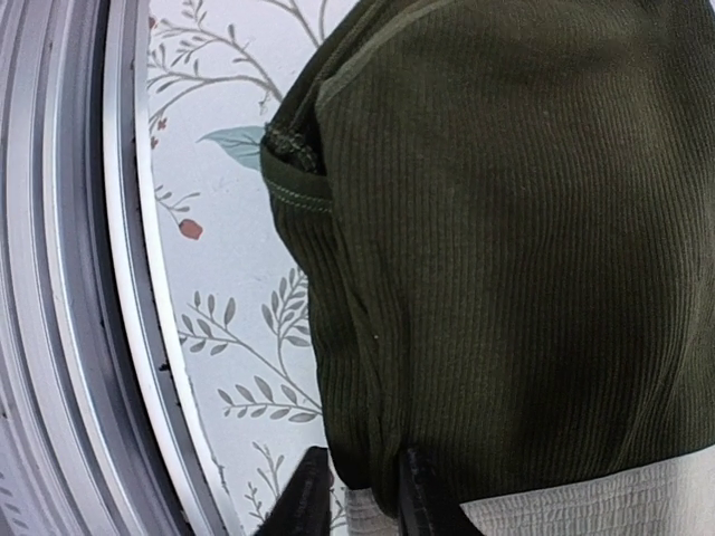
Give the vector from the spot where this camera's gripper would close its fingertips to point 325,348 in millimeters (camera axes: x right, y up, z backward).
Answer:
(-10, 30, -6)

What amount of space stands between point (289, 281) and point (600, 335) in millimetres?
86

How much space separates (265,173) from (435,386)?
71mm

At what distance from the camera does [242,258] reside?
108 mm

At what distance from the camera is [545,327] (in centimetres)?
8.7

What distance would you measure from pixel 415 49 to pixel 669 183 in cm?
7.8

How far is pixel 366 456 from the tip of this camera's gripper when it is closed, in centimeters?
0.3

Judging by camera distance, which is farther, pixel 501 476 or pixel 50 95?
pixel 50 95

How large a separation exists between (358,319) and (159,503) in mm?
135

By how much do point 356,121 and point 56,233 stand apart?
0.400ft

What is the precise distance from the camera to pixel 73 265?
0.391 feet

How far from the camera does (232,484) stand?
11.0cm

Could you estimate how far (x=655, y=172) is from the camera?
8.0 cm

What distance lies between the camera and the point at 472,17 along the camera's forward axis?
7.9 centimetres

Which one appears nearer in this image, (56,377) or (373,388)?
(373,388)

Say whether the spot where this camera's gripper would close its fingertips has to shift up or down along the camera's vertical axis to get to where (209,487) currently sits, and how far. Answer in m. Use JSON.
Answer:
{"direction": "down", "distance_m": 0.043}

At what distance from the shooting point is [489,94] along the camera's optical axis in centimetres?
8.7

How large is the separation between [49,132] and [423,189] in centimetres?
15.0

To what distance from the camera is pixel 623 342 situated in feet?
0.26

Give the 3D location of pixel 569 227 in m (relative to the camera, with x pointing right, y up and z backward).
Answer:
(0.053, 0.010, -0.086)

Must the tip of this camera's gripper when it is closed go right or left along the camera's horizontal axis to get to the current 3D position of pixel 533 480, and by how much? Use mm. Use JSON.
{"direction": "right", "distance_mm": 46}

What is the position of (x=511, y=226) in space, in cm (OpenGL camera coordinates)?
(3.7, 1.0, -8.9)

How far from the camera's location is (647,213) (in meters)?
0.08

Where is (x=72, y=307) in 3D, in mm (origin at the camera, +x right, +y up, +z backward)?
(-108, -16, -115)

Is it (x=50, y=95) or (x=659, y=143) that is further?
(x=50, y=95)
